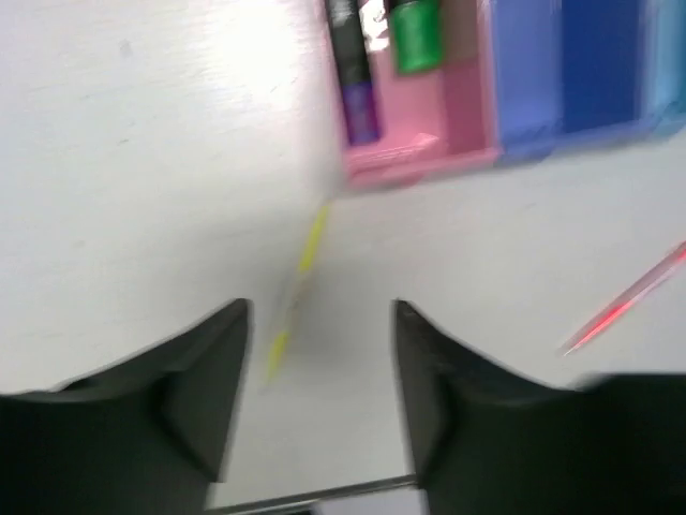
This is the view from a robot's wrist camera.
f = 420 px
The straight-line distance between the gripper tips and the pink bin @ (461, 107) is 15.2 cm.
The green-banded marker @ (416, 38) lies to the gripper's right.
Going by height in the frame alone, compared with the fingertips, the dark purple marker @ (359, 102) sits higher.
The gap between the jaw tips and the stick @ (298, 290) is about 14.5 cm.
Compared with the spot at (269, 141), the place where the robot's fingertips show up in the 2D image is lower.
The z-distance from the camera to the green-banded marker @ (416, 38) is 23.4 cm.
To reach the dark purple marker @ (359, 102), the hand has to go right.
